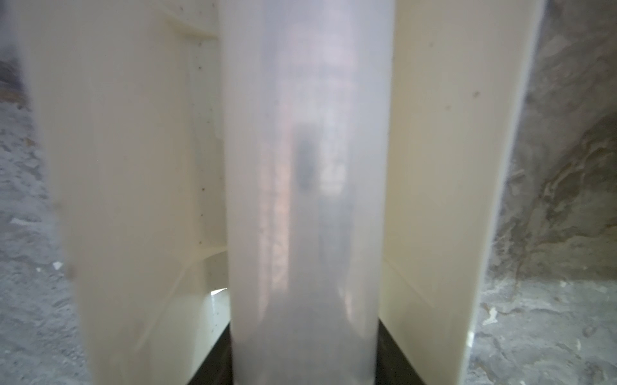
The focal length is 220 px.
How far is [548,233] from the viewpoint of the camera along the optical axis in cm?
14.2

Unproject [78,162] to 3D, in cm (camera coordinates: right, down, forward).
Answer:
(-9.1, -1.3, 8.8)

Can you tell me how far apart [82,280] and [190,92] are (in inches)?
3.69

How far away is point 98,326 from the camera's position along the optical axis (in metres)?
0.10

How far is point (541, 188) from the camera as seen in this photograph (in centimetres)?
13.2

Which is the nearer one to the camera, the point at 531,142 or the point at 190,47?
the point at 190,47

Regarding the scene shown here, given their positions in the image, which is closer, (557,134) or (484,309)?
(557,134)

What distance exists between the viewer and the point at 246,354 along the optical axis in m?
0.06

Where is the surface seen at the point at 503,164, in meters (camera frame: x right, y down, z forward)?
(0.115, -0.018, 0.123)

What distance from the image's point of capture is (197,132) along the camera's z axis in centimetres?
9.2

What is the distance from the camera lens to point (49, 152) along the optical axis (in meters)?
0.09

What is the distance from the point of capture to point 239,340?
0.06 meters

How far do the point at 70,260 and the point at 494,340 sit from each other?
26.0 cm

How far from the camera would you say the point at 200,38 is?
0.279 feet

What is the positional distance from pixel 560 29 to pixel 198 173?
193 millimetres

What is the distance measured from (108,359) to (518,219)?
0.796 ft

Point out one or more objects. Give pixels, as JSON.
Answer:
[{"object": "plastic wrap roll", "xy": [307, 199]}]
